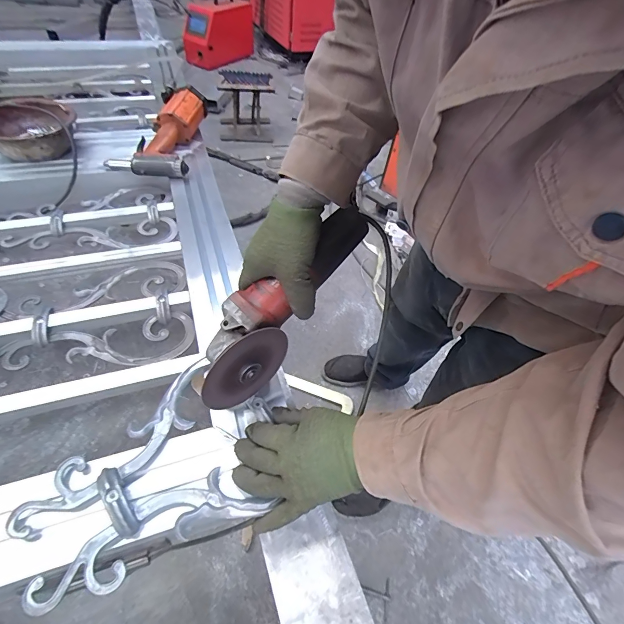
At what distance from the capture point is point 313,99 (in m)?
0.380

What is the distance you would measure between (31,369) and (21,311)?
13.2cm

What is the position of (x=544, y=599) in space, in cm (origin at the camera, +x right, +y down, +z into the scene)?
(58.4, 72.2, 91.2)

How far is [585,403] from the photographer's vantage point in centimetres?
22.5

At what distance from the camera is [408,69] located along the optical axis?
250 millimetres

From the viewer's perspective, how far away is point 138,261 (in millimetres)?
688

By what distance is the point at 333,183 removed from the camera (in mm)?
411

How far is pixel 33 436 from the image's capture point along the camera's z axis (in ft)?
3.383

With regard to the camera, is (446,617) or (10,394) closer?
(10,394)

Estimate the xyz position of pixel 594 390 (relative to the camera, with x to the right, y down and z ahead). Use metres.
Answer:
(0.174, 0.048, 0.224)

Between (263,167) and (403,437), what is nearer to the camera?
(403,437)

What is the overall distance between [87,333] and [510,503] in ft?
1.966

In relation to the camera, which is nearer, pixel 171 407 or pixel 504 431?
pixel 504 431

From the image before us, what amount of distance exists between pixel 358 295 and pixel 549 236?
1.219m

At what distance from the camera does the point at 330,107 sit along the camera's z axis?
37.4 cm

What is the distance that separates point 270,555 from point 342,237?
40.6 cm

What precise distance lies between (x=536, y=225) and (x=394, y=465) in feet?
0.784

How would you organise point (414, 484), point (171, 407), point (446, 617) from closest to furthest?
1. point (414, 484)
2. point (171, 407)
3. point (446, 617)

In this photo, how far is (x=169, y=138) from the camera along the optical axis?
2.828 feet

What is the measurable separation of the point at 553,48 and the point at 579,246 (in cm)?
9.7

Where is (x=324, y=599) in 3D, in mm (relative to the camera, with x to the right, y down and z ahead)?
(14, 335, 424)

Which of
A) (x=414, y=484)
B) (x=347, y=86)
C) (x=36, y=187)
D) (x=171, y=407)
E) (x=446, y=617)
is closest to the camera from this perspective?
(x=414, y=484)

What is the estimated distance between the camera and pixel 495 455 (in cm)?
27.0
